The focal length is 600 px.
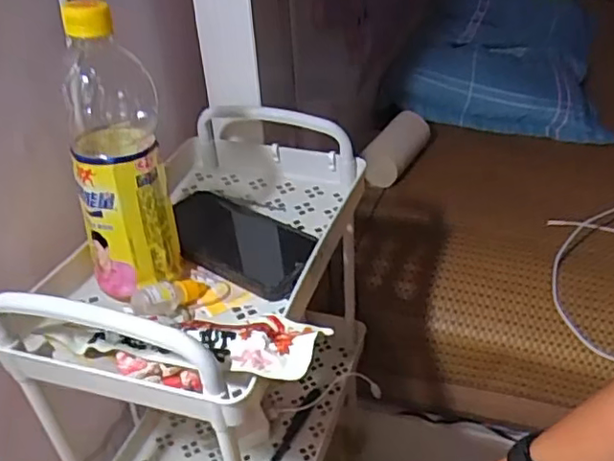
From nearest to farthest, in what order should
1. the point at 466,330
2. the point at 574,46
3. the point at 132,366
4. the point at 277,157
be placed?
the point at 132,366 → the point at 277,157 → the point at 466,330 → the point at 574,46

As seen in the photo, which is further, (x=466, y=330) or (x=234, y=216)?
(x=466, y=330)

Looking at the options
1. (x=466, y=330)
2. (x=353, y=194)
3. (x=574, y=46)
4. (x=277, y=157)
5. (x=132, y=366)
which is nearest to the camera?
(x=132, y=366)

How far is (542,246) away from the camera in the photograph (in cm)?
80.4

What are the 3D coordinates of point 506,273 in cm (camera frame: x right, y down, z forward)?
(26.1, 5.6, 76.2)

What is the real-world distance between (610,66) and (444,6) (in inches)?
14.56

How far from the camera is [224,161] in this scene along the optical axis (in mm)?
637

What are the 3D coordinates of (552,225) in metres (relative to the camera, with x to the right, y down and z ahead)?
(0.358, -0.007, 0.845)

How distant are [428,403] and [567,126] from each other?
569mm

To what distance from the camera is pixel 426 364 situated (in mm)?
761

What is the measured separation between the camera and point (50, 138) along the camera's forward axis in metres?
0.490

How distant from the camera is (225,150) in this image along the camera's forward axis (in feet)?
2.093

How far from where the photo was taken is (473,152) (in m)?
1.024

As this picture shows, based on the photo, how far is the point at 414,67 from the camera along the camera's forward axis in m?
1.085

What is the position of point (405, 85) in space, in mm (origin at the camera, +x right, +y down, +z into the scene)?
(179, -261, 1072)

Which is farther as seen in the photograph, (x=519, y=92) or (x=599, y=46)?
(x=599, y=46)

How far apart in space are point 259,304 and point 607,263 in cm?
53.1

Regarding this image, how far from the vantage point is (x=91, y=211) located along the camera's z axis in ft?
1.491

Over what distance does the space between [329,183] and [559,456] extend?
1.089 feet

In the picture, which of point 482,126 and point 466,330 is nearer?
point 466,330

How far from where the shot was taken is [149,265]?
479 millimetres

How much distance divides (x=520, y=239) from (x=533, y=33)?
2.032 ft
